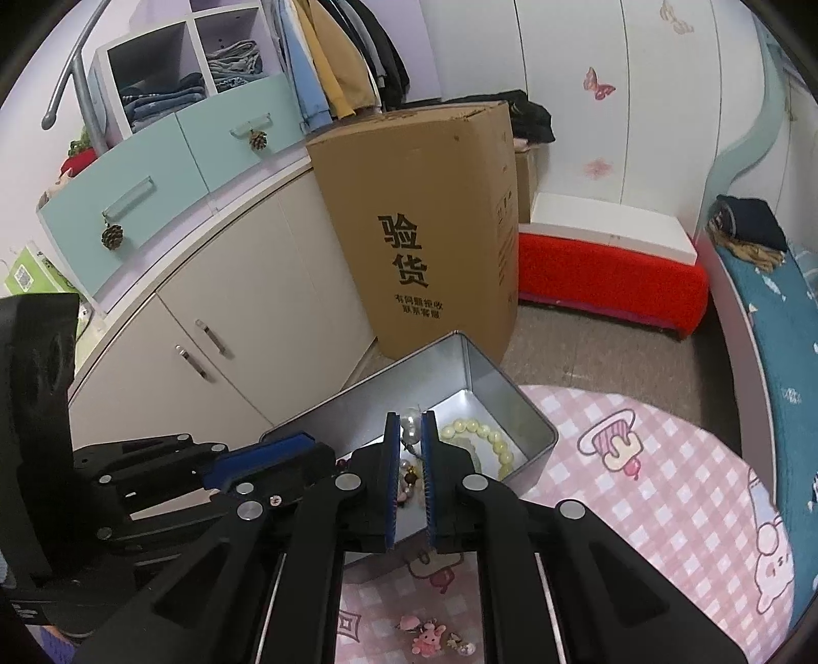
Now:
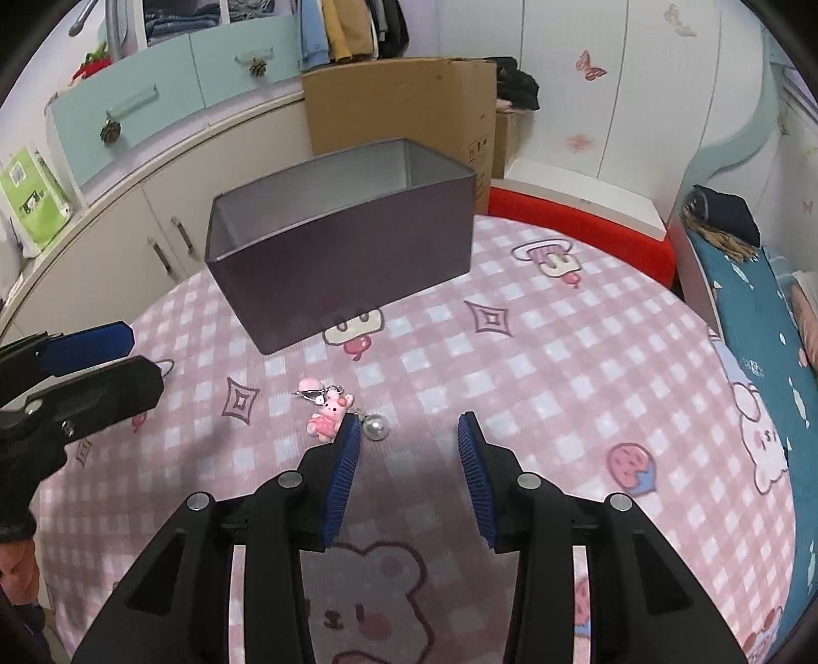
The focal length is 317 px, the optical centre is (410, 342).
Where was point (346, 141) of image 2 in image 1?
[365, 212]
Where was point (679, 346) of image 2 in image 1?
[718, 512]
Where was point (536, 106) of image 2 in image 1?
[551, 138]
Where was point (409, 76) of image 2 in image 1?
[423, 140]
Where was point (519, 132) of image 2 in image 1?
[537, 166]
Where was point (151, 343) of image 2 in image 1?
hidden
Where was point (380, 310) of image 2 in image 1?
hidden
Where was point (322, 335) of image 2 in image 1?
[408, 568]
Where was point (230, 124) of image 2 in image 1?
[240, 211]
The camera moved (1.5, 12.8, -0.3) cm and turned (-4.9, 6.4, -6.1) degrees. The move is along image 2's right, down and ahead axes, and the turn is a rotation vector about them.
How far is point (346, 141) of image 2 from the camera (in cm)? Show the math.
In image 1: (365, 212)
Lens distortion: too large to triangulate
Depth by eye ≈ 69.6 cm
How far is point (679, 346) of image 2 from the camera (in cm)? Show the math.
In image 1: (718, 512)
Lens distortion: too large to triangulate
Depth by eye ≈ 15.1 cm
